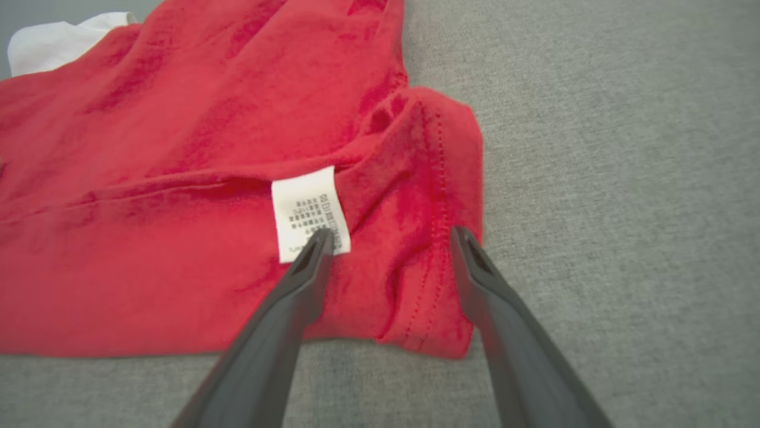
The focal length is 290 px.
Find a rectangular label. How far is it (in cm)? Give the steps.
Location: (303, 208)
Endpoints: (275, 220), (341, 209)
Span in pixels = sqrt((341 - 275)**2 + (220 - 209)**2) = 67 px
Actual span ~ 2.6 cm
Distance from the camera = focal length * actual span / span in pixels = 290 * 2.6 / 67 = 11.3 cm
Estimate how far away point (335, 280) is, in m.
0.103
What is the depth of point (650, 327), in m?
0.087
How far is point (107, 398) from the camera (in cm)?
10.5
